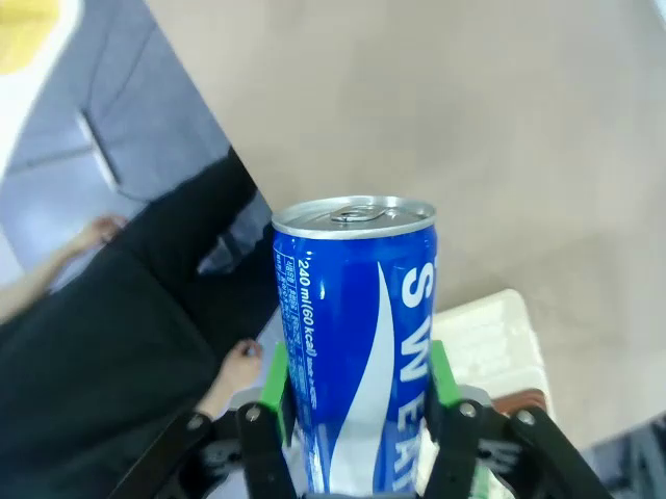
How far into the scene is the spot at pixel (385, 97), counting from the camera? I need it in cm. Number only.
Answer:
41
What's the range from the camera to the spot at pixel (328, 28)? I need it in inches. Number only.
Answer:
15
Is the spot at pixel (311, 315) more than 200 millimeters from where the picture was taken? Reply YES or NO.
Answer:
NO
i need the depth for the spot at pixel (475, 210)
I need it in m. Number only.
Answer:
0.43
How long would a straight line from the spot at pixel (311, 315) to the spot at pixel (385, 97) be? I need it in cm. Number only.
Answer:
37
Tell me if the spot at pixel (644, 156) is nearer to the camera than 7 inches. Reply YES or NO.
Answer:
NO
